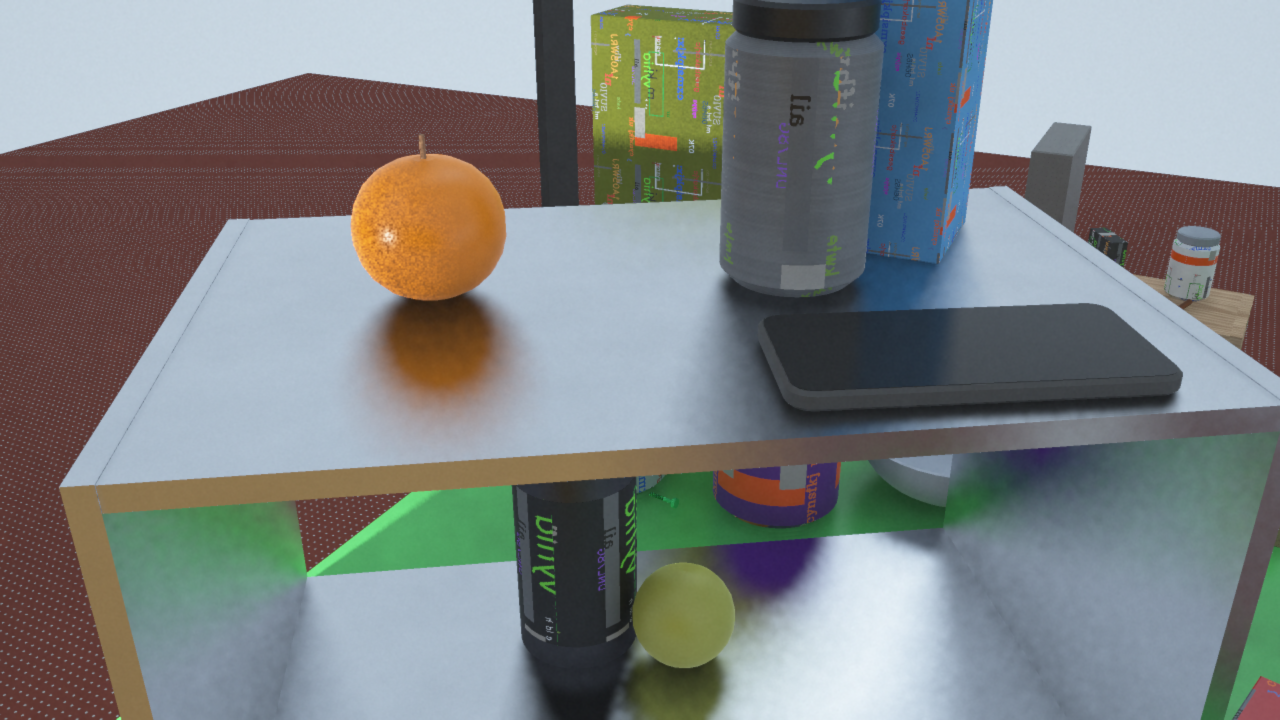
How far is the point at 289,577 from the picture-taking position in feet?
2.13

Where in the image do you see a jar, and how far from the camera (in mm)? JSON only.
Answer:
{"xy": [799, 143], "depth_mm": 465}

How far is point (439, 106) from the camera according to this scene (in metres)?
5.75

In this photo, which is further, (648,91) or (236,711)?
(648,91)

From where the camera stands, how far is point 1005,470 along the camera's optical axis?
0.65 meters

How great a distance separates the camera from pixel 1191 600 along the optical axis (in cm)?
47.2

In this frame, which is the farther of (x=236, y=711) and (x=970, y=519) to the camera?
(x=970, y=519)

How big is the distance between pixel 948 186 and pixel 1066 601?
0.23 metres

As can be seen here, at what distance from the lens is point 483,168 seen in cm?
472.9

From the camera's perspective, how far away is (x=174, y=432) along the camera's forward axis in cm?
39.3

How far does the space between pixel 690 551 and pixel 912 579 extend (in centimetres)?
13.9

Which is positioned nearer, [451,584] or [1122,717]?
[1122,717]

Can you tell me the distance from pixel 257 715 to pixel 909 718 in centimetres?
33.1

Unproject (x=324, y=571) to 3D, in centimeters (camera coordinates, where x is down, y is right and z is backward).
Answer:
(13.6, -20.3, -72.5)

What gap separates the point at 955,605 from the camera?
0.67 m

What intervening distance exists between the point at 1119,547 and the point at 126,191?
180.91 inches

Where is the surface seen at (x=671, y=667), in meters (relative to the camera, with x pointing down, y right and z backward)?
(0.171, 0.017, -0.625)

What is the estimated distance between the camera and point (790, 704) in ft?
1.97
